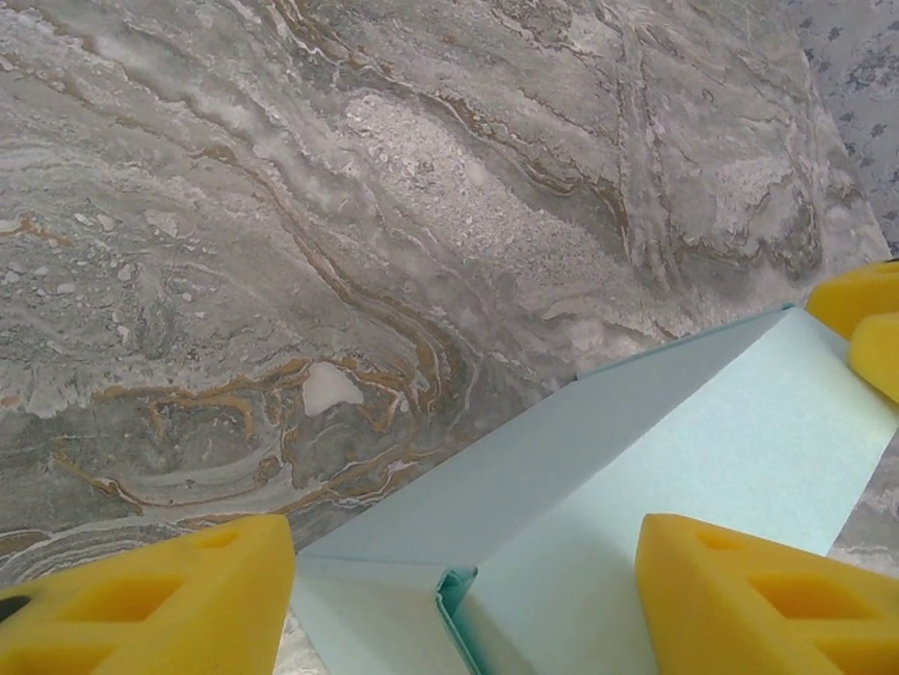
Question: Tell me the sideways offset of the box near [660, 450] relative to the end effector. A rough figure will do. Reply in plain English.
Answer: The horizontal offset in the image from the tool tip to the box near [660, 450] is 4 cm to the right.

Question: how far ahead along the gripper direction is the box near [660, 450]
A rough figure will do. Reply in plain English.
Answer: The axial distance from the jaws to the box near [660, 450] is 3 cm.

